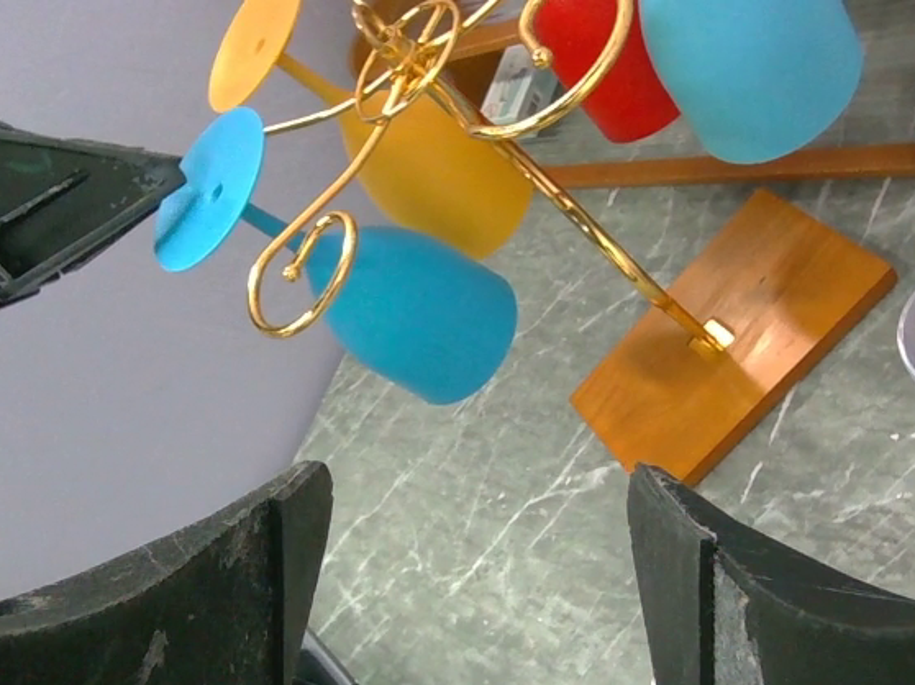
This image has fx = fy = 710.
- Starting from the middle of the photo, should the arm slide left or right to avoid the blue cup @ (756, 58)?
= left
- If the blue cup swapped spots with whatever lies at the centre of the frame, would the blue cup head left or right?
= left
